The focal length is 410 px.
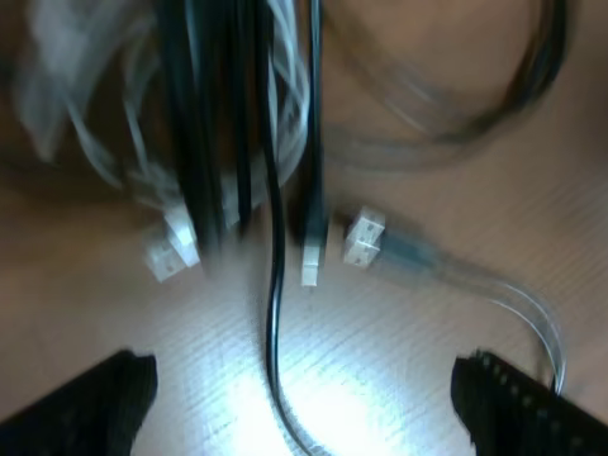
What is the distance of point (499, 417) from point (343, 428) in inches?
4.50

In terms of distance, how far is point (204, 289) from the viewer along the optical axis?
160mm

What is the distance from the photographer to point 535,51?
184 mm

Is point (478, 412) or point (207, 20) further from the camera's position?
point (207, 20)

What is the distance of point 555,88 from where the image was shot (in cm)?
18.8

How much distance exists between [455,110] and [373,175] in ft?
0.155

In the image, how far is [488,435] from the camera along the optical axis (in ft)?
0.278

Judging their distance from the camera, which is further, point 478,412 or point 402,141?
point 402,141

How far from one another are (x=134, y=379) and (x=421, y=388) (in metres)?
0.138

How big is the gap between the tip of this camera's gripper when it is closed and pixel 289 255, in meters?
0.075

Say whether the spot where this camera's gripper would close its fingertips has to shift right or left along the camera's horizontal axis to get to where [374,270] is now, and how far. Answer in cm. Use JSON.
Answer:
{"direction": "right", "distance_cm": 3.0}

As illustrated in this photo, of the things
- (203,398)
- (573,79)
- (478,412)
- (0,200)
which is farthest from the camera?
(573,79)

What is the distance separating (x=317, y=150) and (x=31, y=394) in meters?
0.140

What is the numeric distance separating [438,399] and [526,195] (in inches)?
4.08

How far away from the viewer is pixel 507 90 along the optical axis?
183 millimetres

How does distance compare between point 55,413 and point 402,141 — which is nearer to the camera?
point 55,413

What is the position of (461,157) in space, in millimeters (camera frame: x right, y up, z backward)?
(69, 31, -180)

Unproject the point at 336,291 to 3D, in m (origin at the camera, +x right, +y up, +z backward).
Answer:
(0.014, -0.027, -0.173)

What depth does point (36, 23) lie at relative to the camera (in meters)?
0.138

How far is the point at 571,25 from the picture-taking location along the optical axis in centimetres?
18.8

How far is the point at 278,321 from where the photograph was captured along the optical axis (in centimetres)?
16.6

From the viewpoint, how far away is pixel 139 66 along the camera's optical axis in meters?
0.147

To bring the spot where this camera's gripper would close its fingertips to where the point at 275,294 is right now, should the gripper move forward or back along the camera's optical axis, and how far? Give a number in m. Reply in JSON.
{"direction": "forward", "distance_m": 0.068}

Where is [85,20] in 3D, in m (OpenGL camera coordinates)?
(-0.076, 0.072, -0.141)

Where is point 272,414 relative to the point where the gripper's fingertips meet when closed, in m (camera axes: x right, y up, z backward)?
(-0.013, -0.044, -0.076)

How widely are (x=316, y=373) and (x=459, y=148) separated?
0.377 ft

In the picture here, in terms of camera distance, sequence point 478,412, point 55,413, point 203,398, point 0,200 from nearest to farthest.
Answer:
point 55,413, point 478,412, point 0,200, point 203,398
